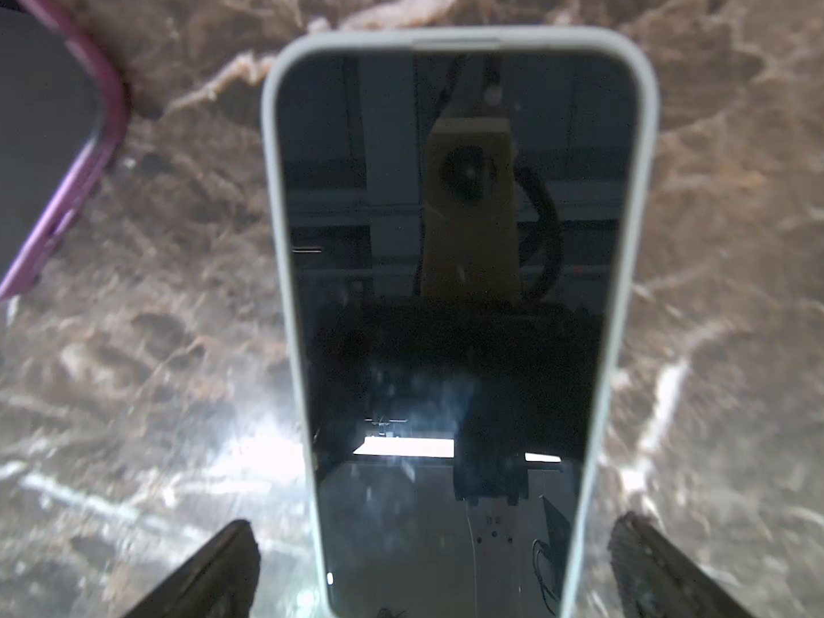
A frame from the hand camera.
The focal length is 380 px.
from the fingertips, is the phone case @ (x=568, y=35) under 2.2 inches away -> No
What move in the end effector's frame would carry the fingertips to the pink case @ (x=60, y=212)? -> 3.4 inches to the left, 2.7 inches up, 1.2 inches forward
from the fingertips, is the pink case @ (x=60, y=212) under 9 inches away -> Yes
